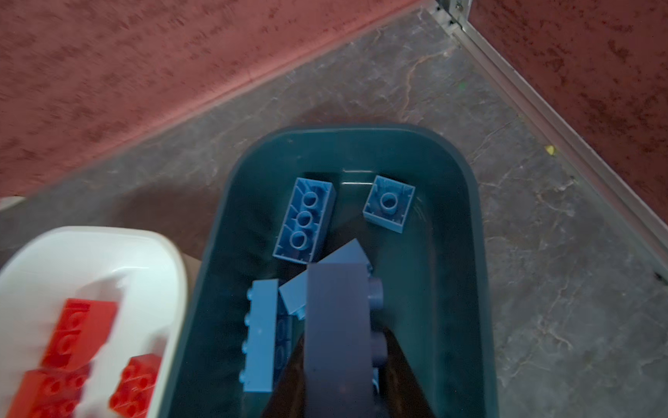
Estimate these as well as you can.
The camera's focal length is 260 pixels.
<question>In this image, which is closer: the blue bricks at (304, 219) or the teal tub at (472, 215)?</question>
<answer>the teal tub</answer>
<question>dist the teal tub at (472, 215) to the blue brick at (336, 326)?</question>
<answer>101 mm</answer>
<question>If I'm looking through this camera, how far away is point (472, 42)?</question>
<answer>303 mm</answer>
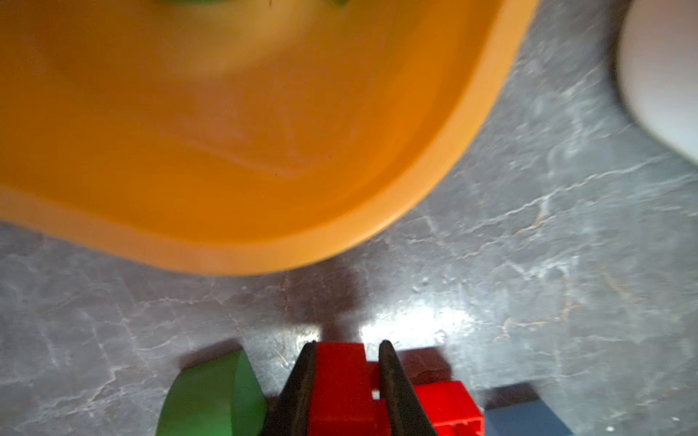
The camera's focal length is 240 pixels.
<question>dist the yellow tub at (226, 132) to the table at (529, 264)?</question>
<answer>147 mm</answer>
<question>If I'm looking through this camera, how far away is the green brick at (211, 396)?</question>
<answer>100 mm</answer>
